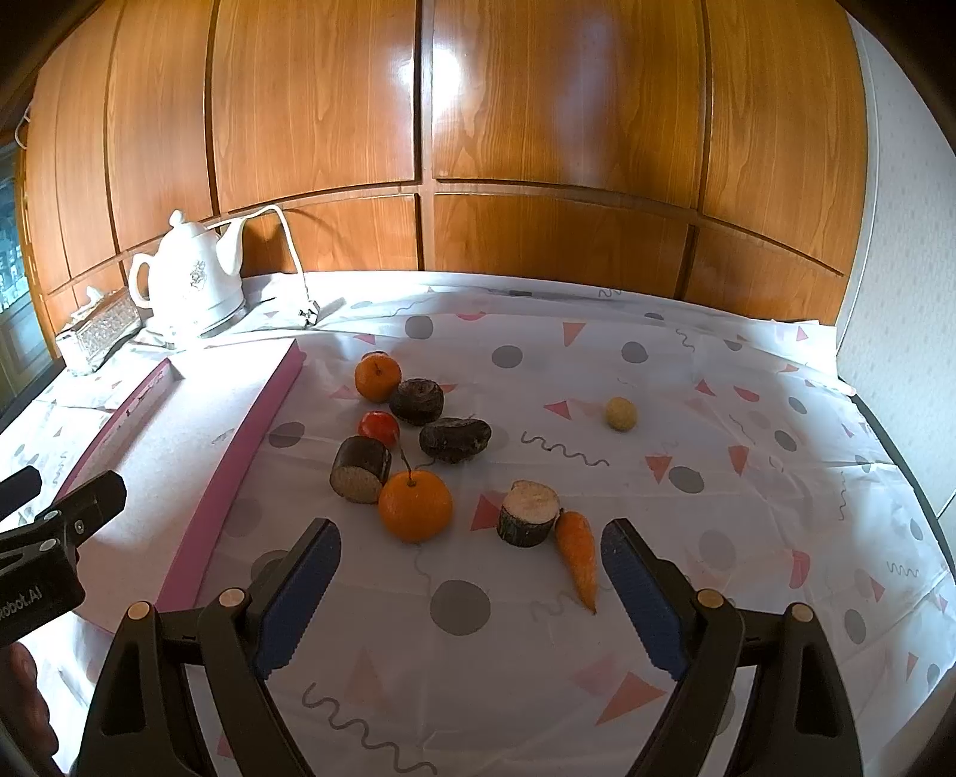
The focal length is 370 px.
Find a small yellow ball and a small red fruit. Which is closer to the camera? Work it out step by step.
Small yellow ball: at (621, 412), depth ≈ 28.2 cm
Small red fruit: at (379, 425), depth ≈ 25.2 cm
Depths: 25.2 < 28.2
Answer: small red fruit
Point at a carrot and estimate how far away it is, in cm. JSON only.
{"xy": [578, 556], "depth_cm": 18.5}
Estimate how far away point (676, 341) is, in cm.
36.1
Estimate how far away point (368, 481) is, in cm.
20.8
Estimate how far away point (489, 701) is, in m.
0.129
